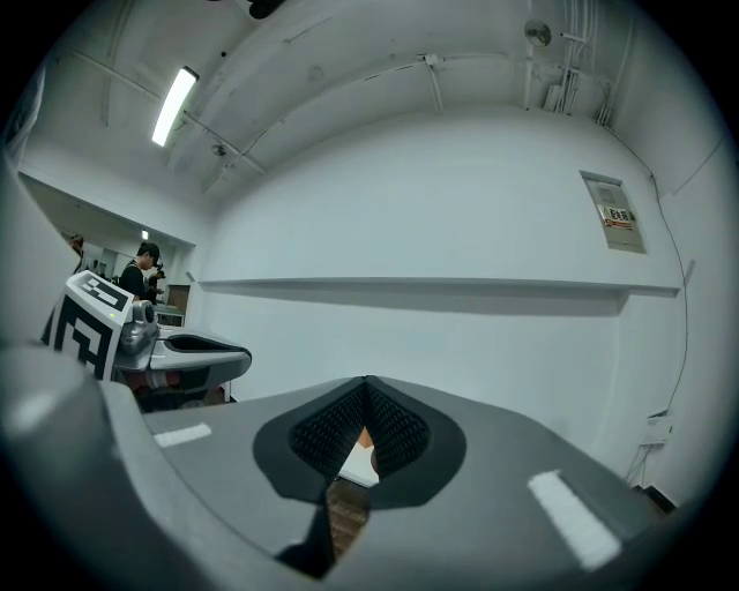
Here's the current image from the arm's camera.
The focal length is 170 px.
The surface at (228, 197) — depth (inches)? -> About 107.1 in.
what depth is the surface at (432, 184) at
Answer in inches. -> About 36.4 in.
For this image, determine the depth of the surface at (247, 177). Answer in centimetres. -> About 219.8 cm.
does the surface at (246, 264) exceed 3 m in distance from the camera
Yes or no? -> No.
